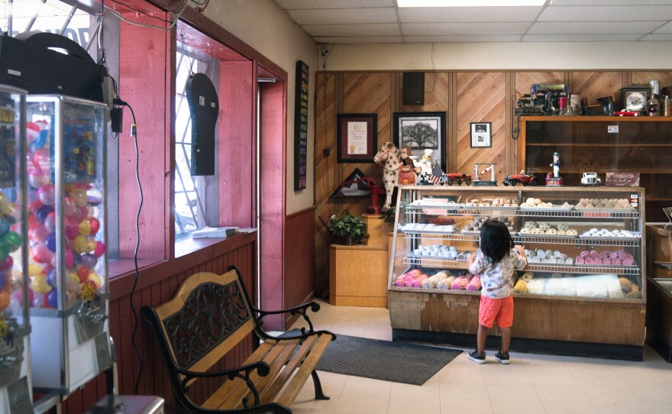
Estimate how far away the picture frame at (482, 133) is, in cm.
740.6
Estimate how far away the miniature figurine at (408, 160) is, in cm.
719.5
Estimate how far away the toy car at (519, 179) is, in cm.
571.9
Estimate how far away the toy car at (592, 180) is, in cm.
550.0
